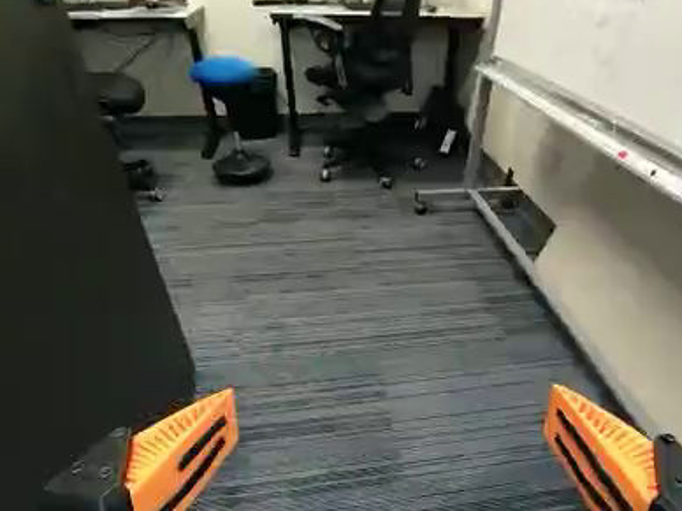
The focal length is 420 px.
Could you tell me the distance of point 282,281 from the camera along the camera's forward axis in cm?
174.9

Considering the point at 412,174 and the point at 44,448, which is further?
the point at 412,174

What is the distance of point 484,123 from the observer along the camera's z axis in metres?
2.008

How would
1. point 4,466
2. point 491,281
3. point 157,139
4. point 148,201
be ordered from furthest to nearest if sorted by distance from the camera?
point 157,139 → point 148,201 → point 491,281 → point 4,466

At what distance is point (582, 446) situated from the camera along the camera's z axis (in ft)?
0.447

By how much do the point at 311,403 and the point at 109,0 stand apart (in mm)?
2881

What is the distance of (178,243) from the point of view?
6.643 feet

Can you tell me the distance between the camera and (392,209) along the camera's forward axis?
2.254m

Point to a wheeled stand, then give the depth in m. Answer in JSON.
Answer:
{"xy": [478, 129], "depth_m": 2.015}

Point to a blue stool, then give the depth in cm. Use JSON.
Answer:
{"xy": [229, 76], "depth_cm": 221.3}

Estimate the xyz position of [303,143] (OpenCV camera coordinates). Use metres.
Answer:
(-0.263, -0.793, 3.168)

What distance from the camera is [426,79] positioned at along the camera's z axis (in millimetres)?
3212

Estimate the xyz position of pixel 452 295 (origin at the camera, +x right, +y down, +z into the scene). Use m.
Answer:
(0.441, 0.161, 1.624)

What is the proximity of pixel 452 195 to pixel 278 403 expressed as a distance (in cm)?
150.7

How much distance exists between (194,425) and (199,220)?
7.095 ft

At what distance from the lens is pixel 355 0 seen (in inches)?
115.13

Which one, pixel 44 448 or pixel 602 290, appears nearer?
pixel 44 448

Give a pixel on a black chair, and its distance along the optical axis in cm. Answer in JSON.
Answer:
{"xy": [375, 41], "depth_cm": 219.9}

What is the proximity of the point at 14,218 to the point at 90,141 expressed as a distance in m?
0.309

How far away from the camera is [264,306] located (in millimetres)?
1618
